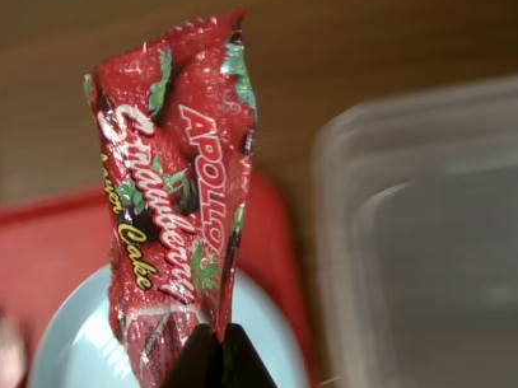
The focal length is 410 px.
(1) Quick one: fingertip distance to the plate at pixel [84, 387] in cm?
Solution: Around 23.7 cm to the plate.
(2) How far ahead of the fingertips, along the gripper's axis, is the red wrapper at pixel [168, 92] in cm?
Solution: Around 2.2 cm forward.
(3) Looking through the gripper camera, what's the vertical distance between the gripper's aim line and the red wrapper in cm?
Solution: Around 5.3 cm up, I think.
(4) Is the red wrapper positioned to the left or right of the gripper in this frame?
Solution: Confirmed: left.
